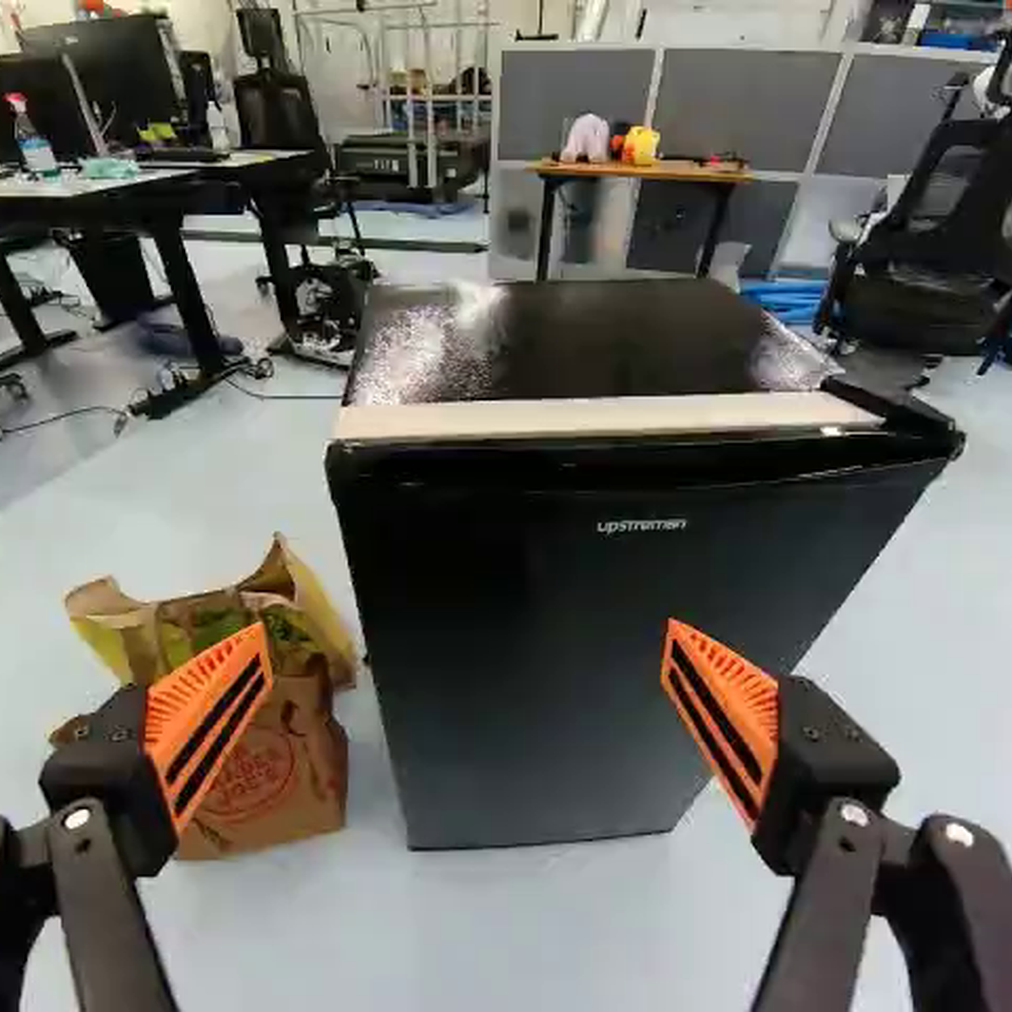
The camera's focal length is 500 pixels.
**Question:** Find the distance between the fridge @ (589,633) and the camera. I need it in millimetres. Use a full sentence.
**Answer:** Relative to the camera, the fridge @ (589,633) sits at a depth of 469 mm.

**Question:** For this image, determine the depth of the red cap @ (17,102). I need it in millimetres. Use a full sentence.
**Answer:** The camera is separated from the red cap @ (17,102) by 1579 mm.

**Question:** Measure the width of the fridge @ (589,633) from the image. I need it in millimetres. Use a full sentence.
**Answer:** The true width of the fridge @ (589,633) is 444 mm.

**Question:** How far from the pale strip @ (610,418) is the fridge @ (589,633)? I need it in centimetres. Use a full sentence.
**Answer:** The pale strip @ (610,418) lies at a distance from the fridge @ (589,633) of about 20.3 cm.

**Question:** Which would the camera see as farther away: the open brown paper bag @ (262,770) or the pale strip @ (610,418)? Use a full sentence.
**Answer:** Measured from the camera, the farther of the open brown paper bag @ (262,770) and the pale strip @ (610,418) is the open brown paper bag.

